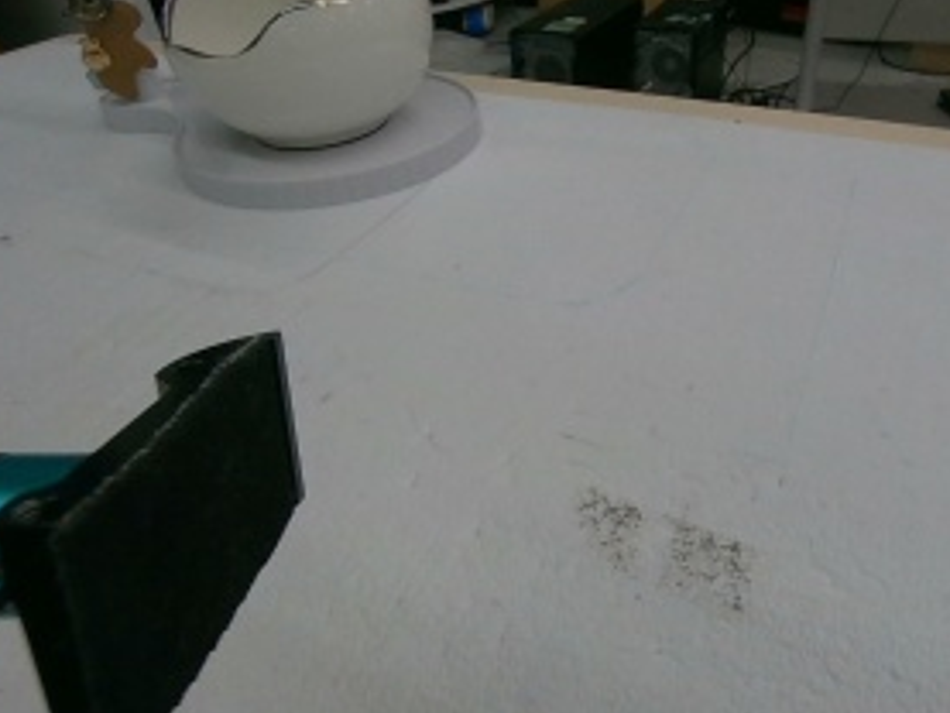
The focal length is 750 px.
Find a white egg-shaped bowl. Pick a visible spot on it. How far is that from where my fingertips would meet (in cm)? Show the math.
Where the fingertips would meet: at (624, 375), depth ≈ 11.2 cm
White egg-shaped bowl: at (300, 25), depth ≈ 32.9 cm
Forward = object depth − fingertip depth = 32.9 − 11.2 = 21.7 cm
Right of the fingertips ≈ -12.6 cm
Down from the fingertips ≈ -14.2 cm
Straight-line distance = √(forward² + right² + down²) = √(21.7² + (-12.6)² + (-14.2)²) = 28.8 cm
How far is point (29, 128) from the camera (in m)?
0.47
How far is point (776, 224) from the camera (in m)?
0.33
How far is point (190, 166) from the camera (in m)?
0.38
